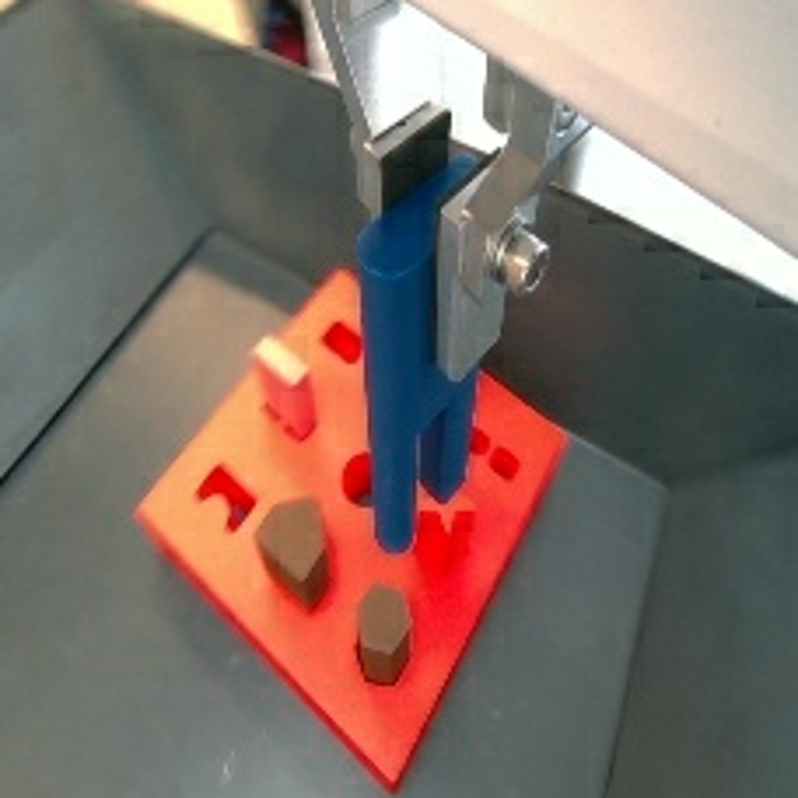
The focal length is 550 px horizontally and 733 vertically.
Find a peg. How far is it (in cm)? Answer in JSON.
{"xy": [295, 547], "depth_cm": 32.8}
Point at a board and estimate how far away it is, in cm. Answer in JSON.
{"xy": [232, 551], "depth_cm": 37.8}
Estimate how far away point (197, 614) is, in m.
0.409
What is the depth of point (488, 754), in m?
0.376
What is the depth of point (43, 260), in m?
0.474
